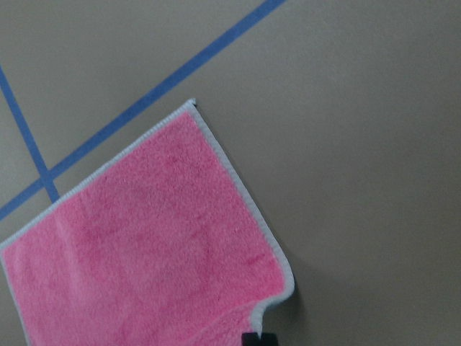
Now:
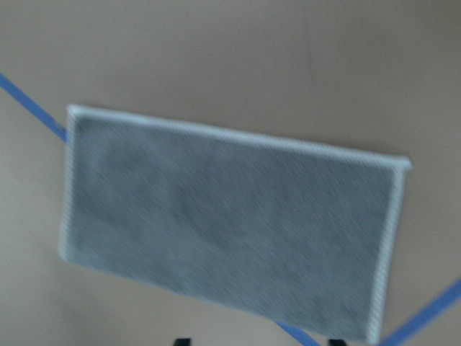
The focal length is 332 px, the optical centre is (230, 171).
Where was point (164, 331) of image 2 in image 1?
out of view
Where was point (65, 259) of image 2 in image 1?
out of view
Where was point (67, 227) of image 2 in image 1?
out of view
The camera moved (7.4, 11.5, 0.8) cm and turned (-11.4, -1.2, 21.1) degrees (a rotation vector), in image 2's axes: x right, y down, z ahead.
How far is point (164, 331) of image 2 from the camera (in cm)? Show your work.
Same point in image 1: out of view, so can't triangulate
Estimated depth ≈ 30.6 cm
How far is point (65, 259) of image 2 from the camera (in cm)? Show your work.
Same point in image 1: out of view, so can't triangulate
Estimated depth ≈ 32.0 cm
